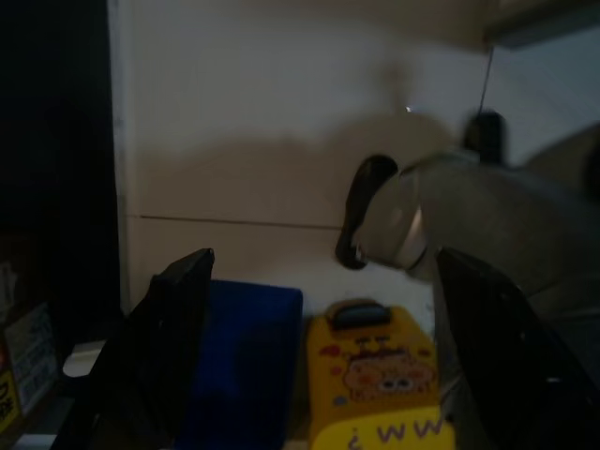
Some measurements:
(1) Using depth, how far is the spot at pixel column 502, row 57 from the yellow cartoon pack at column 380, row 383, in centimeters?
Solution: roughly 49.5 cm
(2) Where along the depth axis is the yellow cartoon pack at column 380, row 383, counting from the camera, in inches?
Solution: Estimated at 18.8 in.
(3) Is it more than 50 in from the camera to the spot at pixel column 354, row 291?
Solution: no
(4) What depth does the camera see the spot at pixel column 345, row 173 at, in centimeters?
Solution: It's roughly 59.5 cm from the lens.
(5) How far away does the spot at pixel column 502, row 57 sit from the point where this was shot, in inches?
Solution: The camera is 22.1 in from the spot at pixel column 502, row 57.
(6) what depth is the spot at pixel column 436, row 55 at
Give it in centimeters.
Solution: Looks like 55.3 cm.
